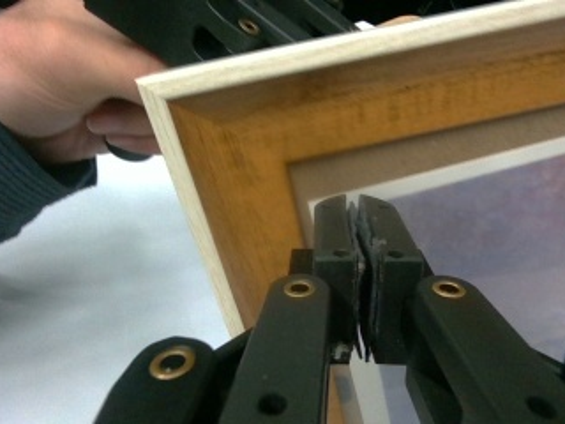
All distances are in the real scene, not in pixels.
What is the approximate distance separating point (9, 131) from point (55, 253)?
0.194m

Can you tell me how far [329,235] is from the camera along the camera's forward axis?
3.30 inches

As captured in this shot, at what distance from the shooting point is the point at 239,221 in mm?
122

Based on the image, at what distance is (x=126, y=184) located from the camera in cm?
37.5

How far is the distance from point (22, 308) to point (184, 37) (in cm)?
26.9

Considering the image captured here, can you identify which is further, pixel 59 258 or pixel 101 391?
pixel 59 258

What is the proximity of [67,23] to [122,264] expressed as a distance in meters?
0.207

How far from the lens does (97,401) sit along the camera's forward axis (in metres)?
0.238

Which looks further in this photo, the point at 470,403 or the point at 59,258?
the point at 59,258

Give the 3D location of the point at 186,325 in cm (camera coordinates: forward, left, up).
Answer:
(26.2, 6.3, -7.6)

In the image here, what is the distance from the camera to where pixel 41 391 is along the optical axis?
0.817ft

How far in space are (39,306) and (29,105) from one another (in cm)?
19.6

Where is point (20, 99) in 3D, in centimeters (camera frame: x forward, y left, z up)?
(15.2, 9.8, 4.2)

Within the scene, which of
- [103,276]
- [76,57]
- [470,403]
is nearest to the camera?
[470,403]

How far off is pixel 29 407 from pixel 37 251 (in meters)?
0.132

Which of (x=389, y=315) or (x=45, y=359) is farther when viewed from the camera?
(x=45, y=359)

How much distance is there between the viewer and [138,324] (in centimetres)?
26.9

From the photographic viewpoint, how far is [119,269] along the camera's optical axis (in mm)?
305

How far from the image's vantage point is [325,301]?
6.6 cm

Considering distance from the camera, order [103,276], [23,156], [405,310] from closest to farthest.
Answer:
1. [405,310]
2. [23,156]
3. [103,276]

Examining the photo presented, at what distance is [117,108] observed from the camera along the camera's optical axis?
15.8cm

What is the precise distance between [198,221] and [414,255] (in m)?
0.057

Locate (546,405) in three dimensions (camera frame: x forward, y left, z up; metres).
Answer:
(0.043, -0.032, -0.023)
